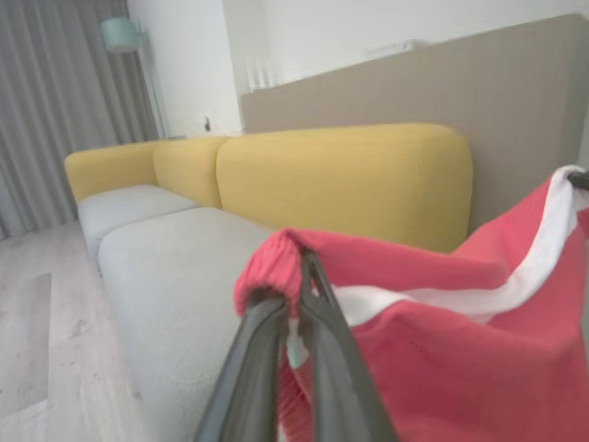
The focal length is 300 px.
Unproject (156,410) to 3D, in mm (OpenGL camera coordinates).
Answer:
(-243, -336, -504)

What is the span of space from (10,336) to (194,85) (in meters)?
1.820

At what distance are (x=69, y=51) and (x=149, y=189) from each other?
1702 mm

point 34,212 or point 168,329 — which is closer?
point 168,329

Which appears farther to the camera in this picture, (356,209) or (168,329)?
(356,209)

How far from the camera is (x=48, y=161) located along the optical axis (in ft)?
8.866

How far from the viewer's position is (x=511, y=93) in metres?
0.740

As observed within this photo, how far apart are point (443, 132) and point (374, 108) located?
36.3 cm

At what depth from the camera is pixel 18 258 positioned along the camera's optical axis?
6.658 ft

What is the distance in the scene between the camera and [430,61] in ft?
2.882

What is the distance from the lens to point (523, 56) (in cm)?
70.1

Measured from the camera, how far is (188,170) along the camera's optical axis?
179.0 centimetres

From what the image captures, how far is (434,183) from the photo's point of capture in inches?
28.08

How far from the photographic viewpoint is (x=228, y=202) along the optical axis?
4.933 feet

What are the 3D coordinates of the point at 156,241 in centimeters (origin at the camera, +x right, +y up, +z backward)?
(-48.2, -7.3, -103.8)

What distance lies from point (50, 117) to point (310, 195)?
2.942m

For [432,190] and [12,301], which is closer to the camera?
[432,190]
